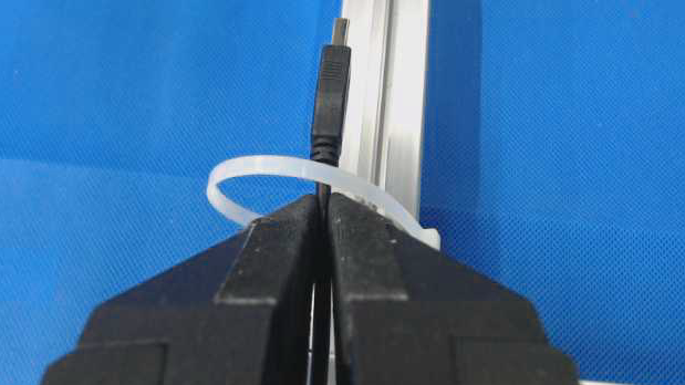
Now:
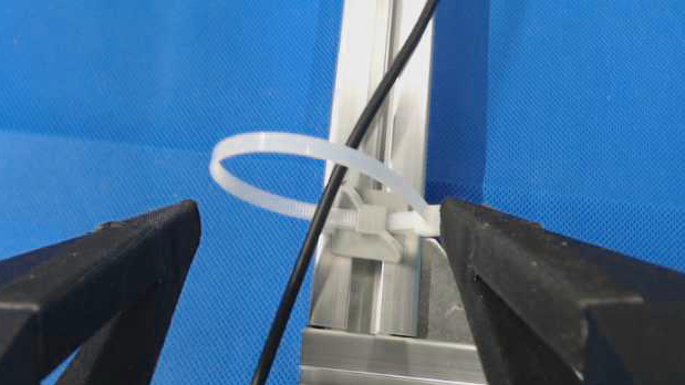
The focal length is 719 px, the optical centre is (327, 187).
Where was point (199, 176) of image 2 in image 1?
[196, 202]
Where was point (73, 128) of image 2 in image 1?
[71, 155]
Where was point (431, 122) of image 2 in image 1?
[425, 148]
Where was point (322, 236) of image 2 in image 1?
hidden
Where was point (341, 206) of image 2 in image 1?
hidden
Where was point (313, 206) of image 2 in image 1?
hidden
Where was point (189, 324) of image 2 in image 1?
hidden
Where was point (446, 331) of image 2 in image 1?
hidden
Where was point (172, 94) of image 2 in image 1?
[169, 122]
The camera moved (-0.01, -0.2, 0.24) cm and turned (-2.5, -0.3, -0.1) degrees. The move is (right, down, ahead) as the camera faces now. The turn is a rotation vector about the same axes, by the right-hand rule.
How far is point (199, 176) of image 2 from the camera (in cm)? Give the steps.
Match in image 1: (196, 202)
Lens distortion: small
Without the rotation = (196, 202) rotated by (2.5, 0.3, 0.1) degrees = (200, 170)
Shift in y = 170 − 176 = -6 px, too small to triangulate
Estimated depth ≈ 23.9 cm
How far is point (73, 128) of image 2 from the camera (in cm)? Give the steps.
Match in image 1: (71, 155)
Lens distortion: small
Without the rotation = (71, 155) rotated by (2.5, 0.3, 0.1) degrees = (75, 123)
Shift in y = 123 − 128 = -5 px, too small to triangulate
Estimated depth ≈ 24.5 cm
